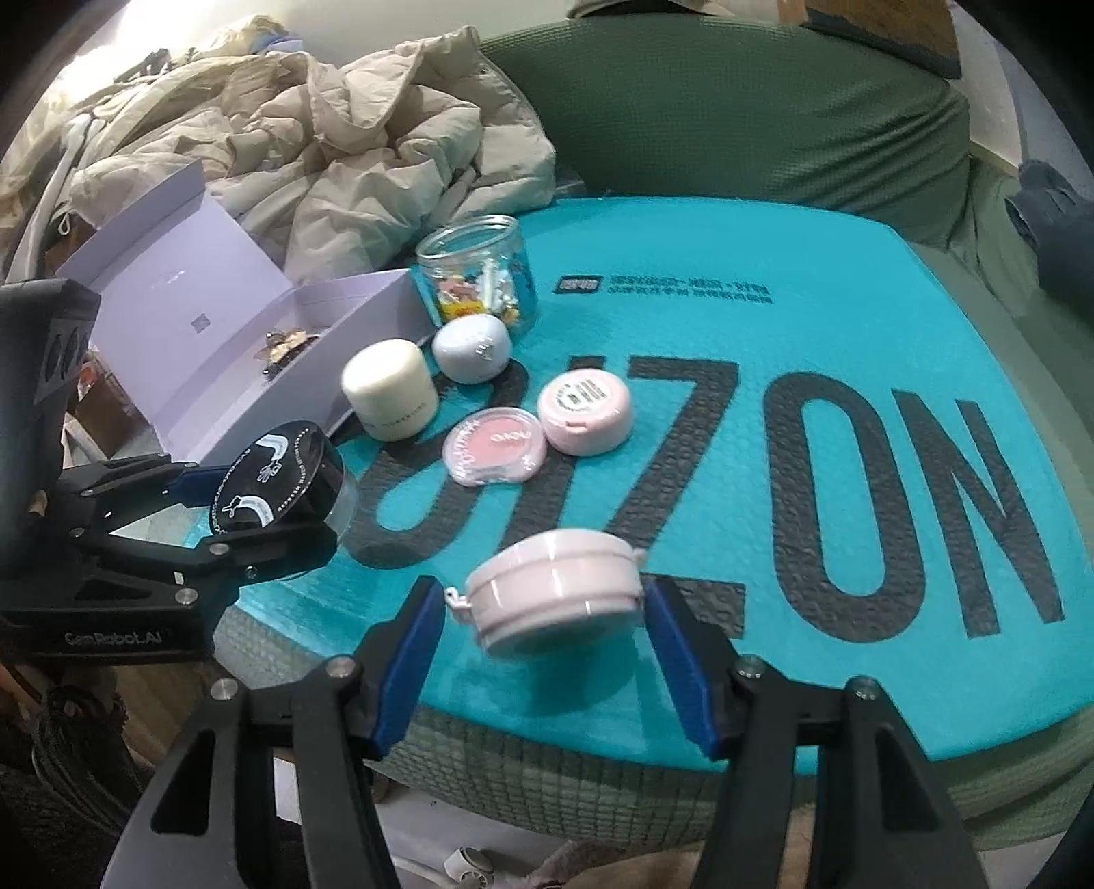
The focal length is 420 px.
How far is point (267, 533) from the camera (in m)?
0.116
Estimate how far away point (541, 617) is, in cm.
10.9
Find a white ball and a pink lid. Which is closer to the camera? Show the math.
White ball: at (472, 347), depth: about 24.5 cm
Pink lid: at (586, 415), depth: about 20.2 cm
Depths: 20.2 < 24.5
Closer: pink lid
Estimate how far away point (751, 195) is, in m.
0.464
